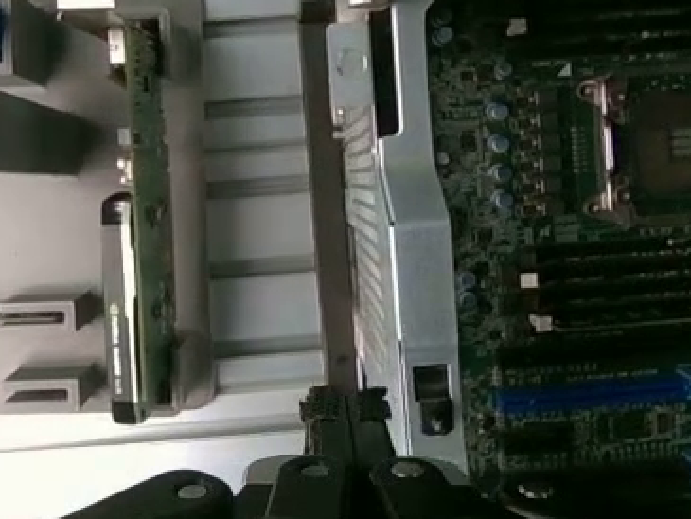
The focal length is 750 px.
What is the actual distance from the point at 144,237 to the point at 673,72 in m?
0.26

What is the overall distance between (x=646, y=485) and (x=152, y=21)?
0.32 m

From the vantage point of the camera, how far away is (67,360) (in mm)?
364

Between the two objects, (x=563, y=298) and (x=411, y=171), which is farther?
(x=563, y=298)

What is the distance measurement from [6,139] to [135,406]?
116 millimetres

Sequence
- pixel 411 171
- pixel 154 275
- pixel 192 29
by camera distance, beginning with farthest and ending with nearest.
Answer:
1. pixel 192 29
2. pixel 154 275
3. pixel 411 171

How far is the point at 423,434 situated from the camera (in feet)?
0.69

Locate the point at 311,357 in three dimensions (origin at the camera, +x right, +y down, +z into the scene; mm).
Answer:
(-17, 48, 378)

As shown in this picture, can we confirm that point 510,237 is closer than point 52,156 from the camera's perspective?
No

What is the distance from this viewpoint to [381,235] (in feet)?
0.74

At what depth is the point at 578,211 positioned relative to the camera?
36.1 centimetres

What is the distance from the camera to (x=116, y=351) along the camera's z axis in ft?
0.96

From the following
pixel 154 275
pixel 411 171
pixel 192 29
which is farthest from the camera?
pixel 192 29

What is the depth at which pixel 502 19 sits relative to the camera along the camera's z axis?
1.119 ft

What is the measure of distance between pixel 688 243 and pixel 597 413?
93mm

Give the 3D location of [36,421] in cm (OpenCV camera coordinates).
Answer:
(-15.5, 8.1, 37.3)

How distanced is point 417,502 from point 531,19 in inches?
11.42

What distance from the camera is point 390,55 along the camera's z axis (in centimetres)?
21.6

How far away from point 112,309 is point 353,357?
0.12m

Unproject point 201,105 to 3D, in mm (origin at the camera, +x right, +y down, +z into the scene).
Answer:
(-70, -75, 356)

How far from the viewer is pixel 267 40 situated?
0.36 m

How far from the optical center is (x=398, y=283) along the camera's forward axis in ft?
0.68

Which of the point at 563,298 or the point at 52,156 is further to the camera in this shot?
the point at 563,298
